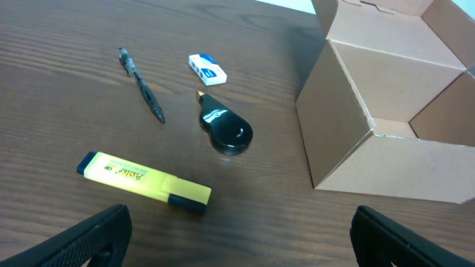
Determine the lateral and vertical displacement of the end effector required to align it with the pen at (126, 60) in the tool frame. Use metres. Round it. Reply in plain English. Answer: To center the pen at (126, 60) on the tool axis, the gripper moves 0.14 m left and 0.02 m up.
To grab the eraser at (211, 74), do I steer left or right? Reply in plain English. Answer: Aligning the TCP with the eraser at (211, 74) requires a shift to the left.
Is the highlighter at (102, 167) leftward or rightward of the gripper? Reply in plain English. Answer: The lateral correction needed for the highlighter at (102, 167) is to the left.
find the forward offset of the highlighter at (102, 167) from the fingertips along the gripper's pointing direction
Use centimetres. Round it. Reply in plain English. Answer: To be level with the highlighter at (102, 167), the gripper must still advance 10 cm.
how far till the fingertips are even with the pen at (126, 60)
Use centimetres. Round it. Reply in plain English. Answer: The approach-axis offset between the TCP and the pen at (126, 60) is 25 cm.
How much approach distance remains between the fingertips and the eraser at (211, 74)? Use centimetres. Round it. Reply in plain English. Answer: Measured along the approach axis, the fingertips are short of the eraser at (211, 74) by 25 cm.
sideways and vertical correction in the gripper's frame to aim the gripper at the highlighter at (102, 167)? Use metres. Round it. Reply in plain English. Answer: The alignment correction needed for the highlighter at (102, 167) in gripper coordinates is 0.12 m left and 0.05 m down.
